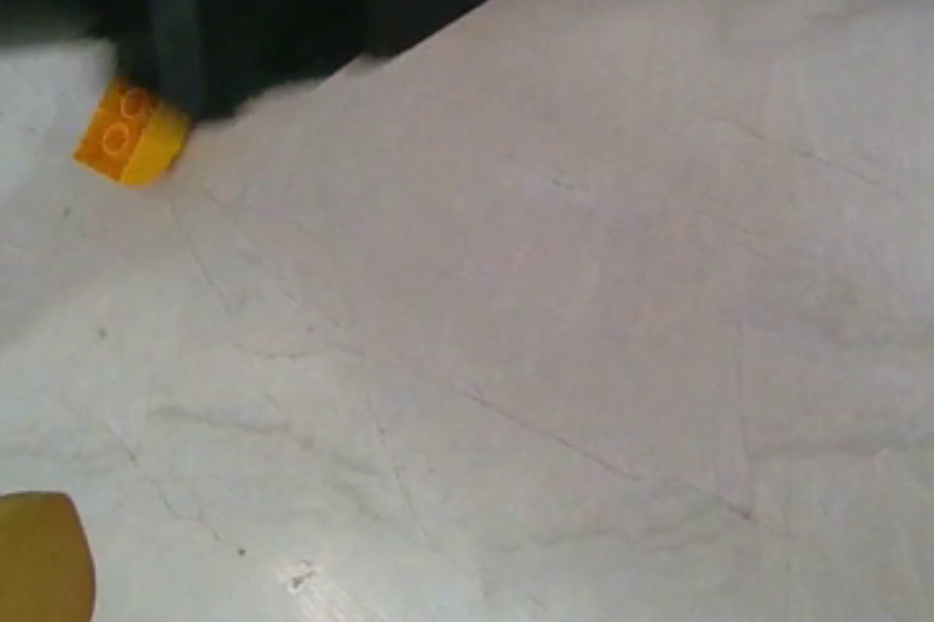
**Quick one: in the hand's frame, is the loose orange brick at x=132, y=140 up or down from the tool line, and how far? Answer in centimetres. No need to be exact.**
down 10

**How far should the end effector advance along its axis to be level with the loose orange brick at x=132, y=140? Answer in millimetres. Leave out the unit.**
299

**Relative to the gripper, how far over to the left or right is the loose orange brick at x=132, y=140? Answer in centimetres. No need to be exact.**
left 18

